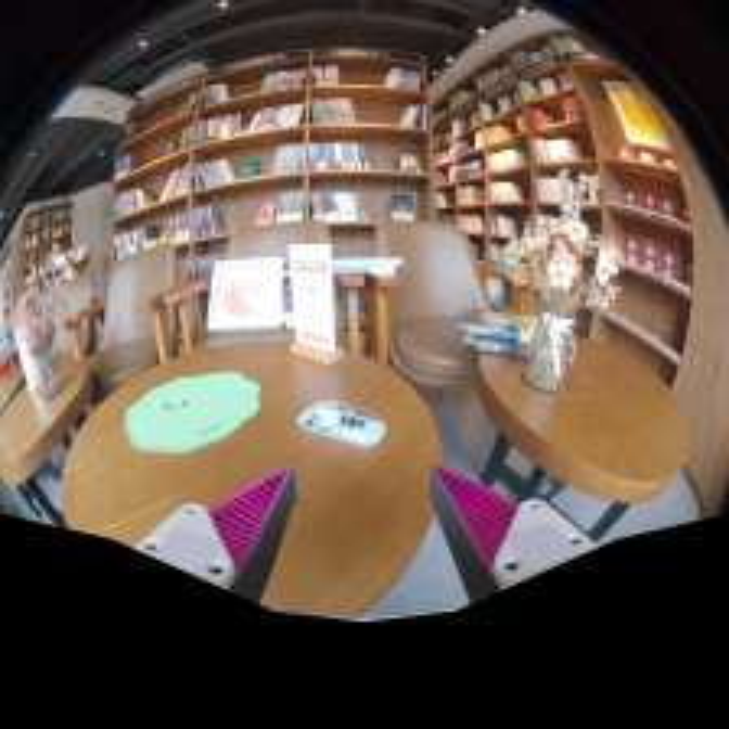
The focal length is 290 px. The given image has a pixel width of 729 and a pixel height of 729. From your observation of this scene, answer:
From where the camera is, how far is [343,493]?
26.9 cm

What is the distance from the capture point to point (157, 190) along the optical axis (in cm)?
153.5

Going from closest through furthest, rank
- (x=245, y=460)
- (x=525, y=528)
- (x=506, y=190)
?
(x=525, y=528)
(x=245, y=460)
(x=506, y=190)

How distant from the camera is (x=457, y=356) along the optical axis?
78.9cm

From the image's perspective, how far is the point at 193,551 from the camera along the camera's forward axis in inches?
2.53

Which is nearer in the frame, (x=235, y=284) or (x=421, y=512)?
(x=421, y=512)

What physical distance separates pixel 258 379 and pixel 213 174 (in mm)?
1896

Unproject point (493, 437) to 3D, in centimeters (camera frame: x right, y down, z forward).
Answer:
(57.4, 33.3, 115.6)

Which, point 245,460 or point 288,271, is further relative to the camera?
point 288,271

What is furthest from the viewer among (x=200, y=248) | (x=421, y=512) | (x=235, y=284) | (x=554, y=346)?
(x=200, y=248)

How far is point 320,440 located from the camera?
1.119 ft

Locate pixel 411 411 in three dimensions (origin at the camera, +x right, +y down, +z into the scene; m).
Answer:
(0.066, 0.069, 0.398)

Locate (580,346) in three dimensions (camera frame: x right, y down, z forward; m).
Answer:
(0.614, -0.048, 0.634)

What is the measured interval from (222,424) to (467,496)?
34.7 cm

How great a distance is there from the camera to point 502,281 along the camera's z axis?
278.9 cm

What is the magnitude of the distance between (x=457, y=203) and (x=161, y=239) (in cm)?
340.4

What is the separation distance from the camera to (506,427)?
0.401 metres

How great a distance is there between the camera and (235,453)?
312 millimetres

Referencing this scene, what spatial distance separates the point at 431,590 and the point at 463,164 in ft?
13.568

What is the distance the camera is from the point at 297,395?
1.428 ft

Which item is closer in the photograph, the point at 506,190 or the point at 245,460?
the point at 245,460

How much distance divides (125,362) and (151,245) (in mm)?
1556

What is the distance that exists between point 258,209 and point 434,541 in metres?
2.317
